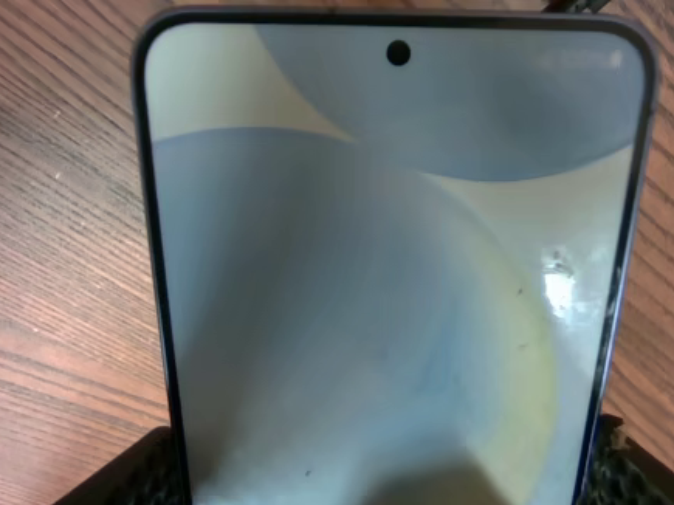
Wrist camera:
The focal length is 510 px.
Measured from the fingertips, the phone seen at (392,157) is 58 millimetres away.
